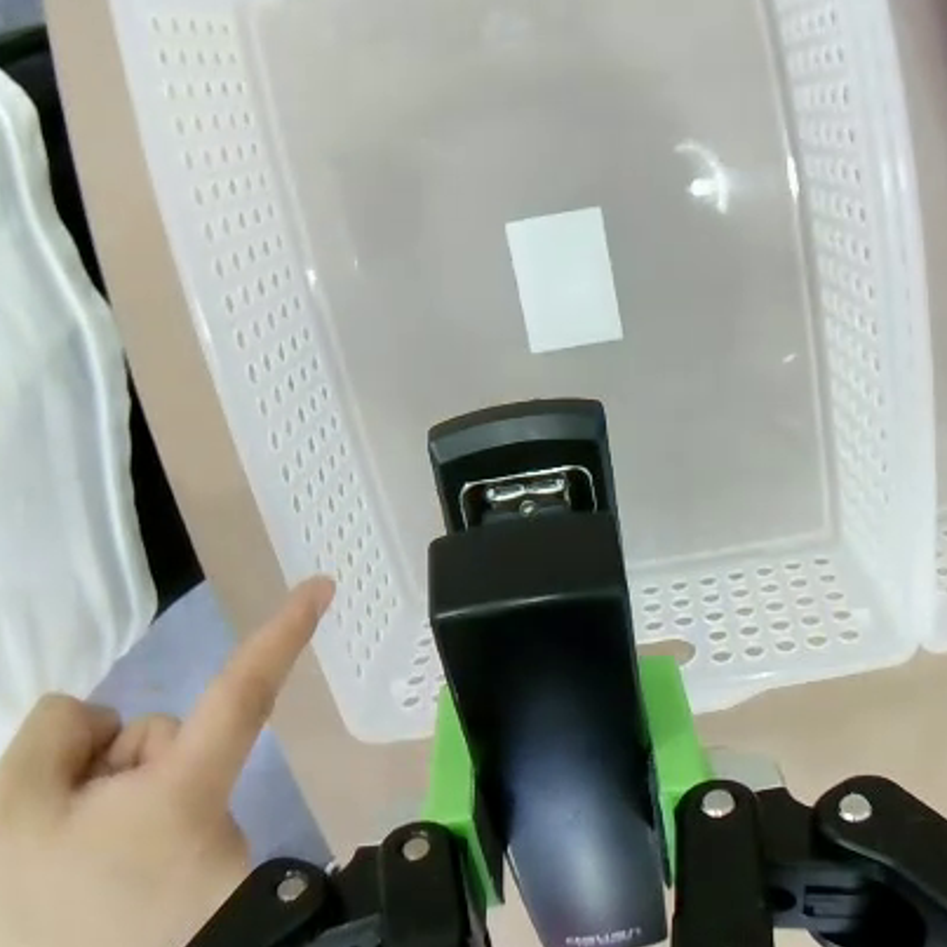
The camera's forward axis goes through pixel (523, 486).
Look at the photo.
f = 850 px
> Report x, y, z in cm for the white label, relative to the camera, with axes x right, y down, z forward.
(1.3, -7.4, 30.1)
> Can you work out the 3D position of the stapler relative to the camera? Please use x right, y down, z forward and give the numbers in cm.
(0.1, 2.6, 11.4)
